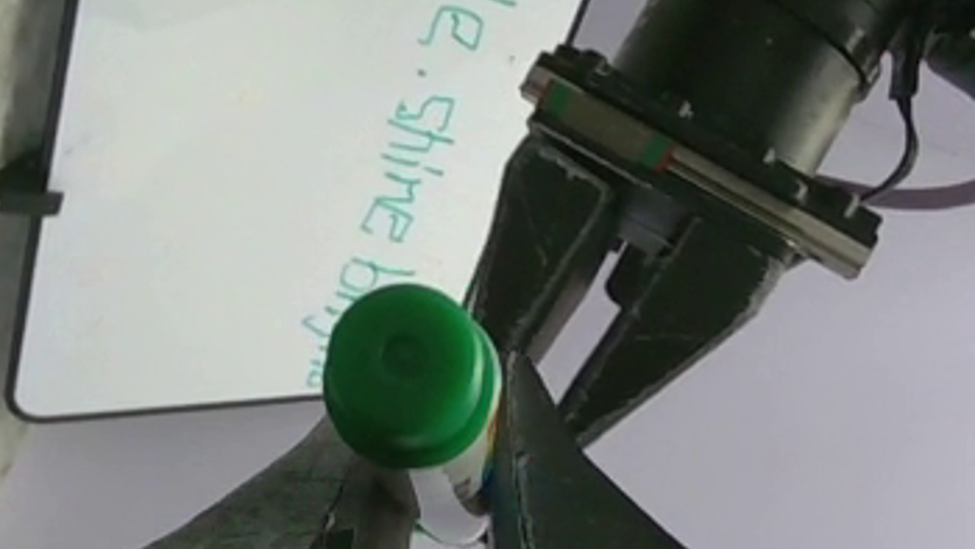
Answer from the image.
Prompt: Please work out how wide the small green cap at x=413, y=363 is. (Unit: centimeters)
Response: roughly 1.7 cm

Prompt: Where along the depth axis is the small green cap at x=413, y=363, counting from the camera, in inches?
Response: roughly 4.1 in

